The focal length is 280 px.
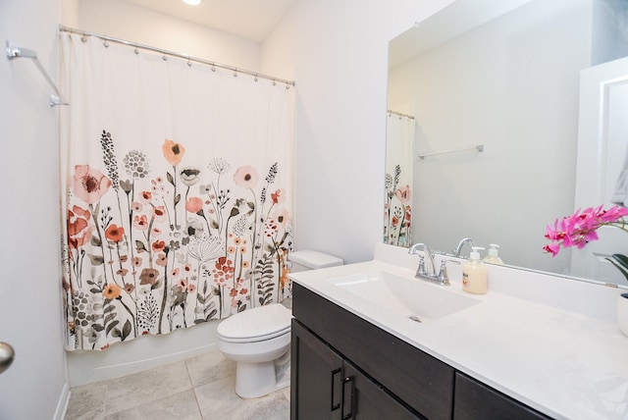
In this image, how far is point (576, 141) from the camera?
837mm

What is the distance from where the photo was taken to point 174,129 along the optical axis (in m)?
1.86

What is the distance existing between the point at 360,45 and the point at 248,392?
2.09 meters

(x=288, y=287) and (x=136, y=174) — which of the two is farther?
(x=288, y=287)

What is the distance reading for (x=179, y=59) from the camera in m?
1.85

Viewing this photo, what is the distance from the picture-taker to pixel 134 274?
1769 millimetres

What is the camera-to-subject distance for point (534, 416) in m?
0.46

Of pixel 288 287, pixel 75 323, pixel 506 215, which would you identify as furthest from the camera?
pixel 288 287

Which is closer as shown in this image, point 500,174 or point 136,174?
point 500,174

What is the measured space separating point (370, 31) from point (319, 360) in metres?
1.63

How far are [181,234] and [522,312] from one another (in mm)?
1873

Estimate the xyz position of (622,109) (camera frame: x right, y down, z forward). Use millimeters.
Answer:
(846, -276, 757)

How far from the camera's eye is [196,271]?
1953 mm

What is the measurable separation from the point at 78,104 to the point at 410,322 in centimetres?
204

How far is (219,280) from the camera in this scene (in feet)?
6.66

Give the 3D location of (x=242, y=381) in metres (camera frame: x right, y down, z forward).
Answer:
(-0.41, 0.99, 1.60)

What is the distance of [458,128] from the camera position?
115 centimetres

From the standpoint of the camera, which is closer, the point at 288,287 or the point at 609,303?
the point at 609,303

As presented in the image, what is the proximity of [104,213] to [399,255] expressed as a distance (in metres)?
1.73

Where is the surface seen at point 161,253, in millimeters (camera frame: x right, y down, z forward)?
(-1017, 291, 1839)

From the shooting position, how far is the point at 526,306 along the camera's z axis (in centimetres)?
87

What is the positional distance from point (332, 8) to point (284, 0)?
0.63 m

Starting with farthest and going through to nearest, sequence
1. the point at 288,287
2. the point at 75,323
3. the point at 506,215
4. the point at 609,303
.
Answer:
the point at 288,287
the point at 75,323
the point at 506,215
the point at 609,303
